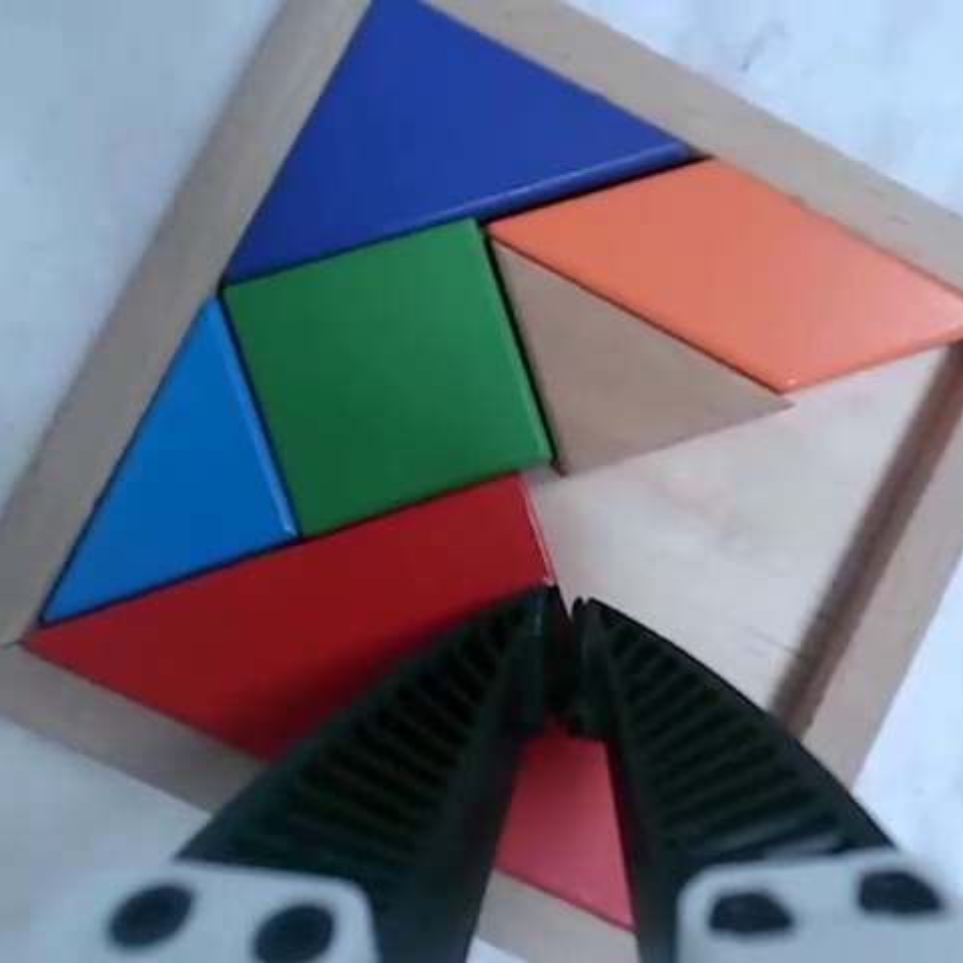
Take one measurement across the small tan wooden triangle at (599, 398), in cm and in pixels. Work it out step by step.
True size ≈ 2.5 cm
Edge pixels: (562, 467), (642, 321)
Size in the image = sqrt((642 - 562)^2 + (467 - 321)^2) = 166 px
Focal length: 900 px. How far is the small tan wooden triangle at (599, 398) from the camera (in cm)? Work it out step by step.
Depth = focal length * true size / size in the image = 900 * 2.5 / 166 = 13.6 cm
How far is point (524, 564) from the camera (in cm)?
13.8
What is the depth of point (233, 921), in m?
0.072
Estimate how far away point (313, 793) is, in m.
0.092
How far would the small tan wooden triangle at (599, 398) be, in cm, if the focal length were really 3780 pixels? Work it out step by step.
Depth = focal length * true size / size in the image = 3780 * 2.5 / 166 = 56.9 cm
